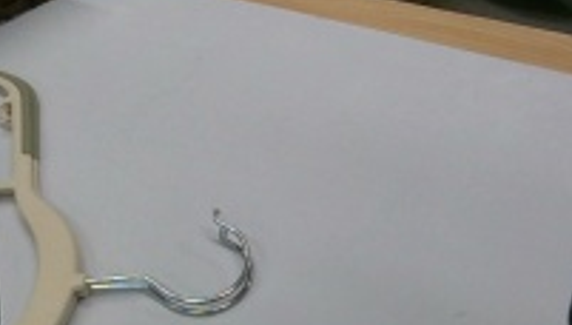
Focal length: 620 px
What distance is the surface at (x=286, y=55) from the camera at (cm)?
Answer:
about 44.9 cm
Compute the depth of the surface at (x=52, y=104) in camera coordinates. In cm, please.
Answer:
about 40.7 cm
How far off is the surface at (x=46, y=92) from whoever took this picture (cm)?
Answer:
about 41.8 cm
What depth would a depth sensor at the camera report for the surface at (x=362, y=132) (cm)?
Answer:
about 37.4 cm
Using depth, how far is the surface at (x=362, y=132) from the surface at (x=286, y=55) (cm)?
Answer:
about 10.6 cm
How far off is the surface at (x=328, y=209) from whoever took this picture (cm)?
Answer:
about 32.3 cm
